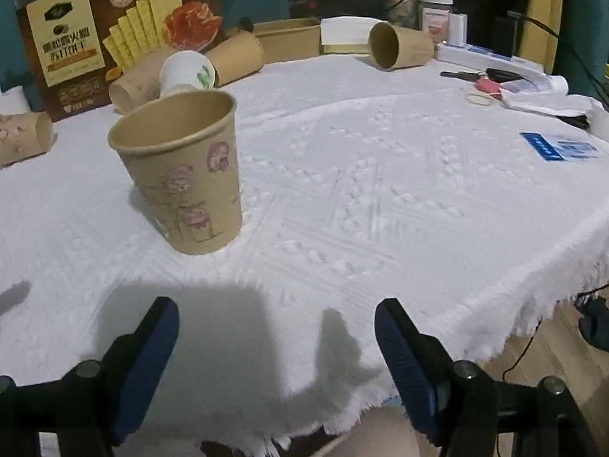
Prompt: Is the sign of range_to(the brown paper cup at column 177, row 146) minus range_to(the white paper cup at column 186, row 69) positive or negative?
Options: negative | positive
Response: negative

Prompt: Zoomed in at the top of this image and scrolling down, which of the brown paper cup at column 177, row 146 or the white paper cup at column 186, row 69 comes into view first?
Options: the white paper cup | the brown paper cup
Response: the white paper cup

